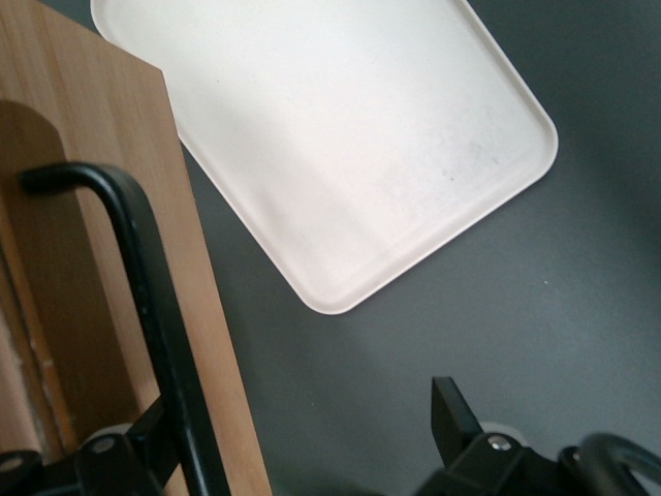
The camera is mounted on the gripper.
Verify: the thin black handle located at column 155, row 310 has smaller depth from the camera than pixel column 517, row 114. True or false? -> true
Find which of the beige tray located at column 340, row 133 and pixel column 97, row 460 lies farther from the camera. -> the beige tray located at column 340, row 133
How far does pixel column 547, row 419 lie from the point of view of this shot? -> 38.2 cm
